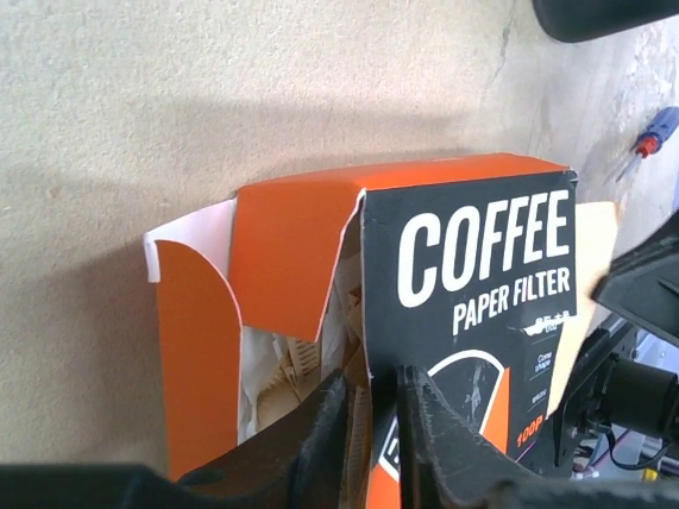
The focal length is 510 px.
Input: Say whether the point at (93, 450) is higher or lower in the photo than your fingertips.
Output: The point at (93, 450) is lower in the photo.
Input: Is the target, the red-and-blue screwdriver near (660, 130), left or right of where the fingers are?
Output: Should be right.
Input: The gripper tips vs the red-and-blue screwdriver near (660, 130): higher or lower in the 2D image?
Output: The gripper tips are lower in the 2D image.
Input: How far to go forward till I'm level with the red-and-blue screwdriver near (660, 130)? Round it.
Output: Approximately 33 centimeters.
